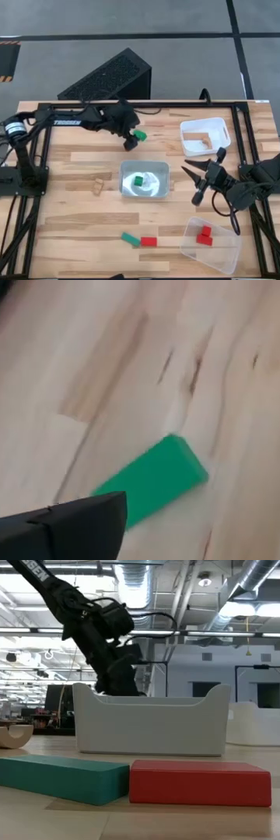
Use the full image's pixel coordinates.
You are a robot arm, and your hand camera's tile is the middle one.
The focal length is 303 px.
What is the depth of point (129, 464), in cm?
17.3
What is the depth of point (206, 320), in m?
0.218
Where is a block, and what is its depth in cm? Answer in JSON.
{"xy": [155, 482], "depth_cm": 16.9}
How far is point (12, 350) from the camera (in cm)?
20.3
